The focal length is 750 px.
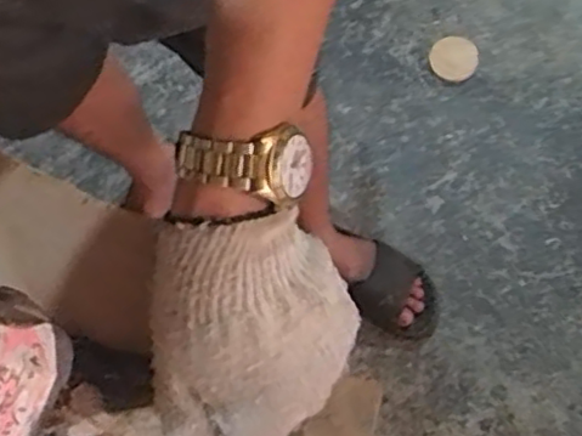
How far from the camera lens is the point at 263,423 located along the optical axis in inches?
13.22

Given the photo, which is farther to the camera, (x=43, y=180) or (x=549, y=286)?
(x=549, y=286)

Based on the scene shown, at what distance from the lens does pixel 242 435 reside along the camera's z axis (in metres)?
0.338

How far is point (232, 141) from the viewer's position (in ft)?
1.056

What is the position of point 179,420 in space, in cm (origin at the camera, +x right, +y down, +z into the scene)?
(-4.9, 9.1, 34.2)

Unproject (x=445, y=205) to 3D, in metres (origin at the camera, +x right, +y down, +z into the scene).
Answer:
(0.246, -0.020, 1.173)

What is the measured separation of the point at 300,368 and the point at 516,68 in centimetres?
100.6

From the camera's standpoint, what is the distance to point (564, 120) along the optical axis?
1.183 m

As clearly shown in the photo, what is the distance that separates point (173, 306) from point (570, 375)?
88.8 cm

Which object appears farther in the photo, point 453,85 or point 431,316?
point 453,85

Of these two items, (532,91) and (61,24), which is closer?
(61,24)

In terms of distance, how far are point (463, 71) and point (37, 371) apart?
1.060m

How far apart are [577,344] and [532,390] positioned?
0.097 m

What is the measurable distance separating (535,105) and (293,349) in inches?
38.49

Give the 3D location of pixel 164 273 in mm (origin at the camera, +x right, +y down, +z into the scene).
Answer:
(-55, 25, 340)

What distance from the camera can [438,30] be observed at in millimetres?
1261

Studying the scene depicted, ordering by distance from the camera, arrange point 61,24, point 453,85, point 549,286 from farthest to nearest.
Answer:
1. point 453,85
2. point 549,286
3. point 61,24

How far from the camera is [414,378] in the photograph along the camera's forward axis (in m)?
1.118

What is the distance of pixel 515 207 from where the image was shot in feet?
3.789

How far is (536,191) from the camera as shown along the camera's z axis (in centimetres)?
115.5

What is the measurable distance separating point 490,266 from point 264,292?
34.26 inches

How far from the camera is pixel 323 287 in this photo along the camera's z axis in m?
0.356

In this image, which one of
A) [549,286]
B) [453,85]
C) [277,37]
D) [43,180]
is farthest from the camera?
[453,85]
